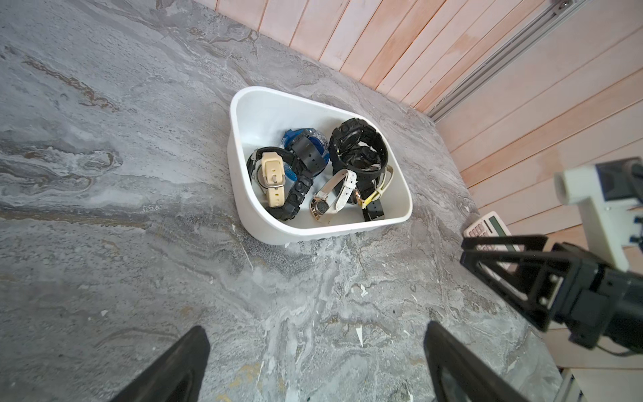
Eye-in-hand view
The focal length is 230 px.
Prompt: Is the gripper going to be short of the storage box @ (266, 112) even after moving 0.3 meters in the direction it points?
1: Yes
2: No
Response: 2

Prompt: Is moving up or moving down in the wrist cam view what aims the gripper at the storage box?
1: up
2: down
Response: 1

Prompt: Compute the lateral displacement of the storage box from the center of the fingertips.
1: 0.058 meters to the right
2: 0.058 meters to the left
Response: 2

